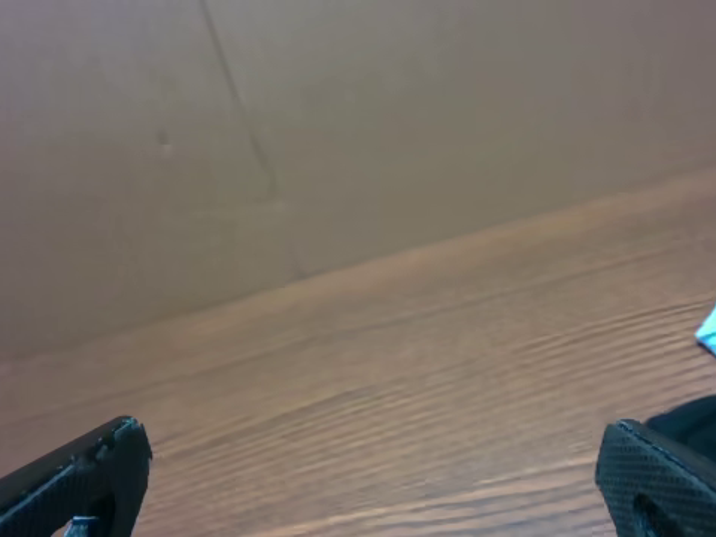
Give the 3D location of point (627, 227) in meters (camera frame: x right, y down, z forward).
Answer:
(0.291, -0.044, 0.511)

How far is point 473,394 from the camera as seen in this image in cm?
36.2

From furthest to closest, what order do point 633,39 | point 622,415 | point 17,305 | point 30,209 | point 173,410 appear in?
point 17,305 > point 30,209 > point 633,39 > point 173,410 > point 622,415

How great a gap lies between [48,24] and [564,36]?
55.5cm

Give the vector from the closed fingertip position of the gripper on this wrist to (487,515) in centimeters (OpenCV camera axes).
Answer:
(7.1, 10.7, 17.8)

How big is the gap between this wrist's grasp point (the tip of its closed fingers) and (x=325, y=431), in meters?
0.297

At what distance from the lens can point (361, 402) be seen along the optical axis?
39.3cm

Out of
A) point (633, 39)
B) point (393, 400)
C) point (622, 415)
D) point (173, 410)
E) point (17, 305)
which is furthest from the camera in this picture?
point (17, 305)

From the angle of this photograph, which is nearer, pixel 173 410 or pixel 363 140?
pixel 173 410

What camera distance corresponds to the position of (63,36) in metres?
0.518

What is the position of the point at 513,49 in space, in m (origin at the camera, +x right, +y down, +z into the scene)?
(0.175, -0.245, 0.533)

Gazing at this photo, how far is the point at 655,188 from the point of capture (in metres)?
0.573

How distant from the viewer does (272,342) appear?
1.723ft

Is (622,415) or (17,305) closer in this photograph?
(622,415)

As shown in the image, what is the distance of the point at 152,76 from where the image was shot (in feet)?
1.766

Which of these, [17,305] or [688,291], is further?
[17,305]

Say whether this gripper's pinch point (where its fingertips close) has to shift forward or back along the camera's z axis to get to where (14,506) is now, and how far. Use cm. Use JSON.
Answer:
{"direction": "back", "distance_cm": 3.2}

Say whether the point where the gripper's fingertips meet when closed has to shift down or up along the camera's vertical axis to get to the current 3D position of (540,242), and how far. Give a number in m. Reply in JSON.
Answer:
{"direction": "up", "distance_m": 0.064}

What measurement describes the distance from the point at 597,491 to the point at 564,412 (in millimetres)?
62

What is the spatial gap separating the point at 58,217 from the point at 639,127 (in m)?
0.719

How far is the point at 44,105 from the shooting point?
1.796 ft

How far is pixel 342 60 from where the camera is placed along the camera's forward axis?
53.5cm

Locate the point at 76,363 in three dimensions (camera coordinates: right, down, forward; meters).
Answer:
(-0.359, 0.121, 0.626)

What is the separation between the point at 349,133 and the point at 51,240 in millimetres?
401

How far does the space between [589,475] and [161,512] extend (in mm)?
293

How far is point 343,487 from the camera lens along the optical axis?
1.060ft
